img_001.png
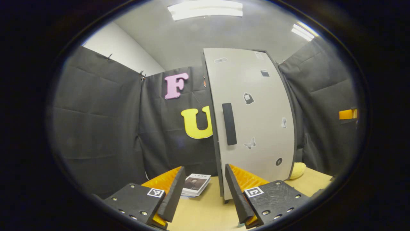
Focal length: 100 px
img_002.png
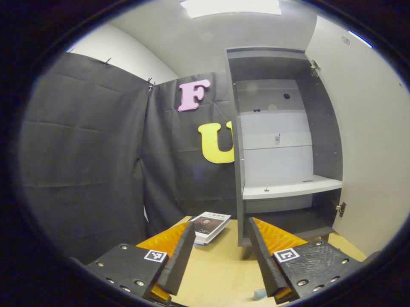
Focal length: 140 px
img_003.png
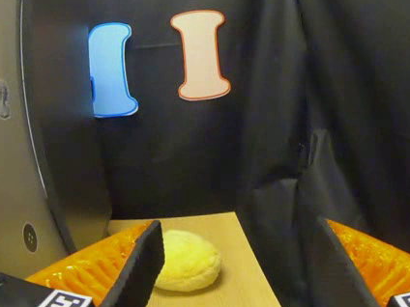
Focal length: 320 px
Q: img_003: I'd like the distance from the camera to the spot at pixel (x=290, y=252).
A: 941mm
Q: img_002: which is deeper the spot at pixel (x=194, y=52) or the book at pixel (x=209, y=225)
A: The spot at pixel (x=194, y=52)
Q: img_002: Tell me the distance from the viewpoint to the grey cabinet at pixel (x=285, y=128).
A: 604mm
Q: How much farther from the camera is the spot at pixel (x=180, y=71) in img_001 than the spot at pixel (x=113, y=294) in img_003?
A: 1023mm
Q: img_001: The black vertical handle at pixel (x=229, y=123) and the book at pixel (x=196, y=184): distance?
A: 534mm
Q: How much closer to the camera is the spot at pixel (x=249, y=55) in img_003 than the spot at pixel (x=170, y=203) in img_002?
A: 233mm
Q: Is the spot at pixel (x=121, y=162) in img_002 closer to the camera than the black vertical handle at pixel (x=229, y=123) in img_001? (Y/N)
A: N
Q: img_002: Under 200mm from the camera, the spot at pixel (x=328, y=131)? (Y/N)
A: N
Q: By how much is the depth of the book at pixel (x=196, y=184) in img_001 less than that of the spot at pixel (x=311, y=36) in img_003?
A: 272mm
